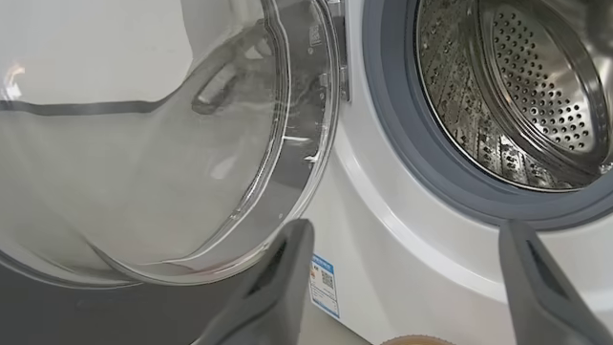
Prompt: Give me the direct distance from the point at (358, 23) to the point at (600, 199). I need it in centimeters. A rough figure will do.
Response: 30

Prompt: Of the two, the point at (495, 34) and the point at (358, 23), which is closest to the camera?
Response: point at (358, 23)

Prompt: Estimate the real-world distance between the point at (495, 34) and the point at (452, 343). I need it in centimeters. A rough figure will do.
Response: 47

